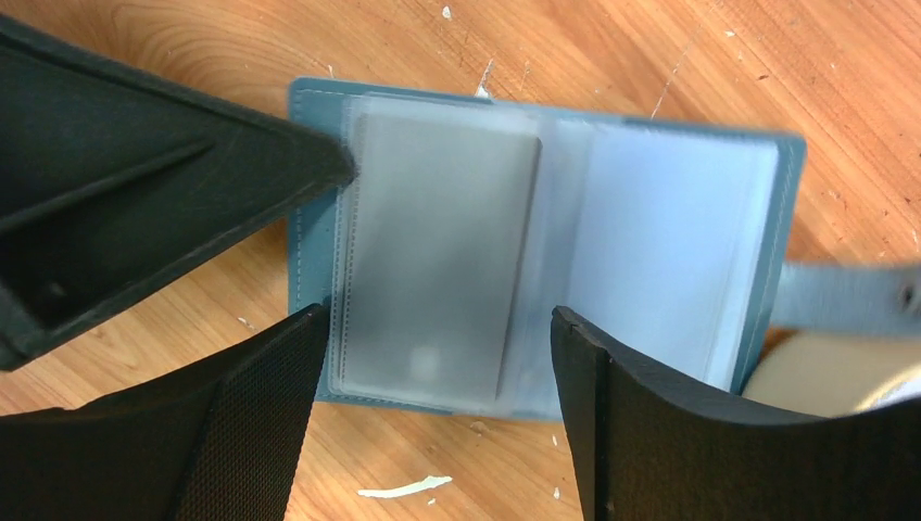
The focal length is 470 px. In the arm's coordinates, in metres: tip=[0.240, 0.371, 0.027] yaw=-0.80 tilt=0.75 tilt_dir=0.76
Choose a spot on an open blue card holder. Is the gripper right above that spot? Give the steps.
Open blue card holder: at (652, 217)
Spot straight below the gripper: (437, 316)
Gap right in the picture ≈ 0.068 m
Gap up in the picture ≈ 0.033 m
Picture right, in the arm's axes = (cos(yaw), sin(yaw)) = (cos(-0.80), sin(-0.80)) = (0.697, -0.717)
Picture up, in the arm's axes = (-sin(yaw), cos(yaw)) = (0.717, 0.697)
Move = gap right × picture right + gap up × picture up = 0.068 × (0.697, -0.717) + 0.033 × (0.717, 0.697) = (0.071, -0.026) m
Goal = tip + move = (0.240, 0.371) + (0.071, -0.026) = (0.311, 0.345) m
Distance to move = √(0.071² + (-0.026)²) = 0.076 m
Lined up (within 0.02 m)? 0.076 ≥ 0.02, so no
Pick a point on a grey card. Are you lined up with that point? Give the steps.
Grey card: at (434, 255)
Spot straight below the gripper: (437, 316)
Gap right in the picture ≈ -0.001 m
Gap up in the picture ≈ 0.020 m
Picture right, in the arm's axes = (cos(yaw), sin(yaw)) = (cos(-0.80), sin(-0.80)) = (0.697, -0.717)
Picture up, in the arm's axes = (-sin(yaw), cos(yaw)) = (0.717, 0.697)
Move = gap right × picture right + gap up × picture up = -0.001 × (0.697, -0.717) + 0.020 × (0.717, 0.697) = (0.014, 0.015) m
Goal = tip + move = (0.240, 0.371) + (0.014, 0.015) = (0.254, 0.386) m
Distance to move = √(0.014² + 0.015²) = 0.021 m
Lined up (within 0.02 m)? 0.021 ≥ 0.02, so no
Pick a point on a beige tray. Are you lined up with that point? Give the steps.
Beige tray: at (815, 375)
Spot straight below the gripper: (437, 316)
Gap right in the picture ≈ 0.116 m
Gap up in the picture ≈ -0.015 m
Picture right, in the arm's axes = (cos(yaw), sin(yaw)) = (cos(-0.80), sin(-0.80)) = (0.697, -0.717)
Picture up, in the arm's axes = (-sin(yaw), cos(yaw)) = (0.717, 0.697)
Move = gap right × picture right + gap up × picture up = 0.116 × (0.697, -0.717) + (-0.015) × (0.717, 0.697) = (0.070, -0.094) m
Goal = tip + move = (0.240, 0.371) + (0.070, -0.094) = (0.310, 0.277) m
Distance to move = √(0.070² + (-0.094)²) = 0.117 m
Lined up (within 0.02 m)? 0.117 ≥ 0.02, so no
